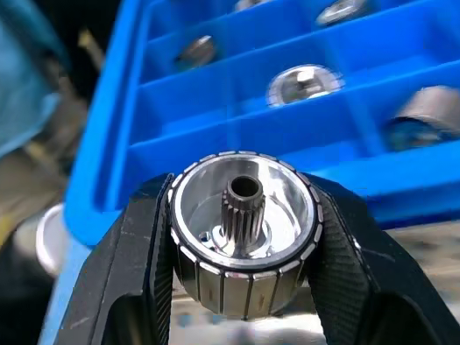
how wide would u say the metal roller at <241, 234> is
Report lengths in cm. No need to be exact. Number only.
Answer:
3
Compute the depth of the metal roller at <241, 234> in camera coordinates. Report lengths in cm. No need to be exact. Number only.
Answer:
8
